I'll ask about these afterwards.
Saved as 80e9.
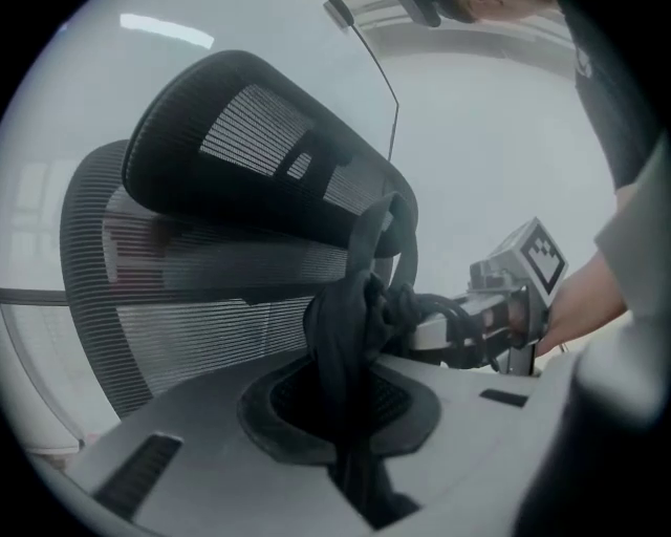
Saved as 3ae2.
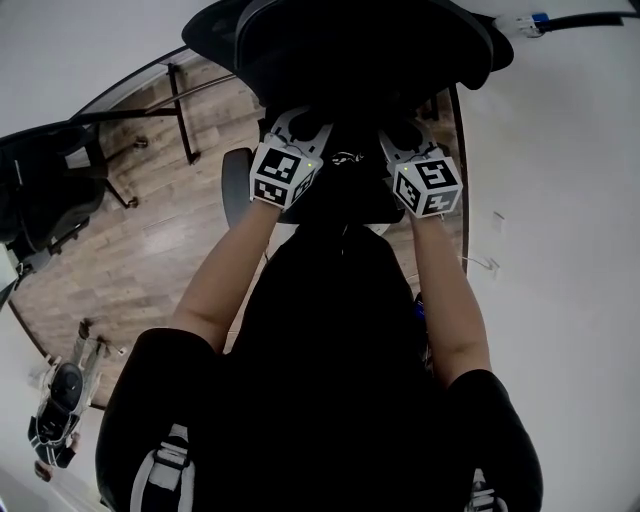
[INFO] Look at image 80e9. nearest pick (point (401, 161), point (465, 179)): point (465, 179)
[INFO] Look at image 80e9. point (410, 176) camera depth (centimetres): 72
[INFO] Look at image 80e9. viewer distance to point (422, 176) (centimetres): 68
